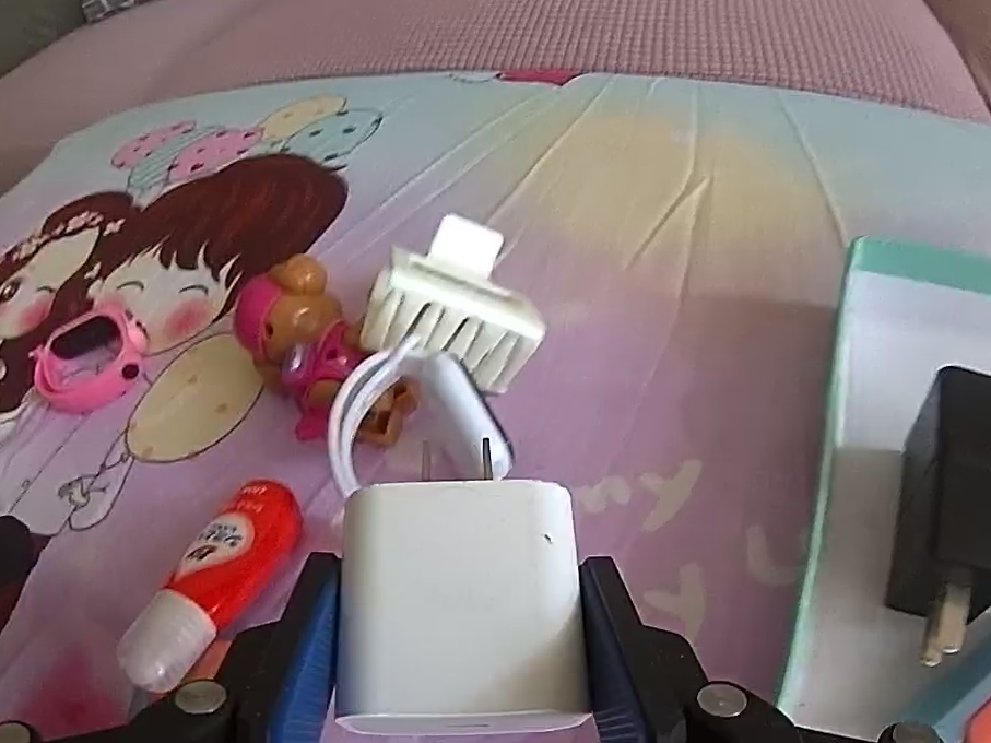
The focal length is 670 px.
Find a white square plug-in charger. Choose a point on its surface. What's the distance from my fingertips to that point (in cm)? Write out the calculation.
Where the fingertips would meet: at (457, 581), depth ≈ 12.9 cm
White square plug-in charger: at (461, 633), depth ≈ 10.2 cm
Forward = object depth - fingertip depth = 10.2 - 12.9 = -2.7 cm
Right of the fingertips ≈ 0.0 cm
Down from the fingertips ≈ 0.1 cm
Total distance = √(forward² + right² + down²) = √((-2.7)² + 0.0² + 0.1²) = 2.7 cm
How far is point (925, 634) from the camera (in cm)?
12.1
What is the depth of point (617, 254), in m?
0.245
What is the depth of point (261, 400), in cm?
24.6
